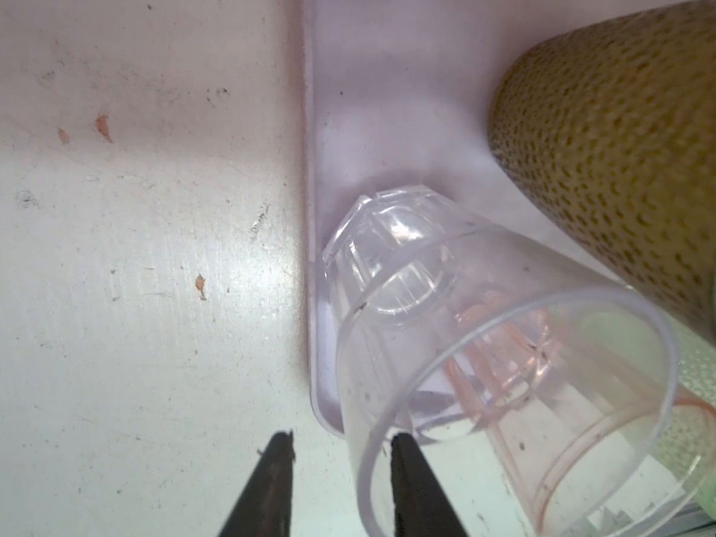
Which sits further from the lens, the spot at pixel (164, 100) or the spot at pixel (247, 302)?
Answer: the spot at pixel (247, 302)
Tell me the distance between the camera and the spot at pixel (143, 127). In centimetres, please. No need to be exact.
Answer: roughly 13 cm
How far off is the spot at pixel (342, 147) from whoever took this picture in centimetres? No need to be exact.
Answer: roughly 14 cm
